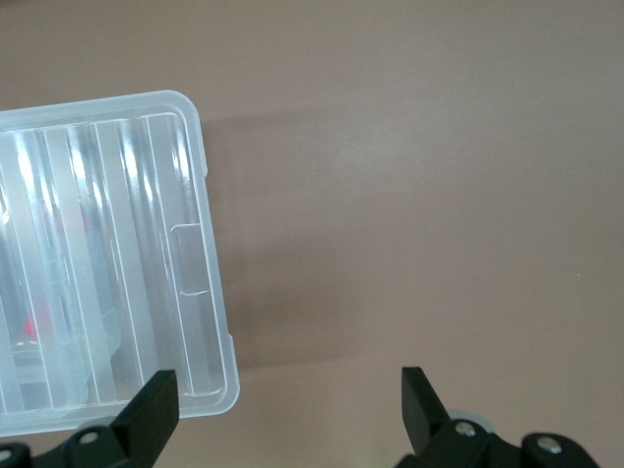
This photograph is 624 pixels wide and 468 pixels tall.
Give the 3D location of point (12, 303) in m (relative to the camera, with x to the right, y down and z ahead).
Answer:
(-0.386, 0.089, 0.489)

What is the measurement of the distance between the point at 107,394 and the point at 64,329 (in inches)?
4.01

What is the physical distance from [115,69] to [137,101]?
23.0 centimetres

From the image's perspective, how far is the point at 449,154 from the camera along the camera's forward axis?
0.60m

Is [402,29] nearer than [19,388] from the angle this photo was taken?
No

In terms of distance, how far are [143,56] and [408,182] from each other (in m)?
0.46

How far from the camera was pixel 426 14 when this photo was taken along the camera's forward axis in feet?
1.91

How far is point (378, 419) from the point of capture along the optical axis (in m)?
0.66

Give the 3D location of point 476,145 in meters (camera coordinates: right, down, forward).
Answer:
(0.263, -0.142, 0.602)

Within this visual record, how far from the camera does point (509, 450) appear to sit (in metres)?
0.10

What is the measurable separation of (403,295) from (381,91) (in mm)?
330

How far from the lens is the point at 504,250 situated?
0.62m

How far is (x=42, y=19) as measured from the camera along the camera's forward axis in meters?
0.59

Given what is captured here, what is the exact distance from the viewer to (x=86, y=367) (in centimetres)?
49.3

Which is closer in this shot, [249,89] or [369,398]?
[249,89]

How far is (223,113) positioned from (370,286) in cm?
36.7

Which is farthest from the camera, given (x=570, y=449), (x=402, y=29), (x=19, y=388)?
(x=402, y=29)

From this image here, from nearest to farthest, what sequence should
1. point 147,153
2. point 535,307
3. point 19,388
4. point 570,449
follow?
point 570,449
point 147,153
point 19,388
point 535,307

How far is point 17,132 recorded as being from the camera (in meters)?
0.45

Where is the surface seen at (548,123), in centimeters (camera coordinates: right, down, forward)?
(37.5, -17.6, 59.6)

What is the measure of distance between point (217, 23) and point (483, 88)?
0.43m

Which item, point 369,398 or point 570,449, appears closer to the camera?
point 570,449

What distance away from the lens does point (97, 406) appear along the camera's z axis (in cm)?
49.4
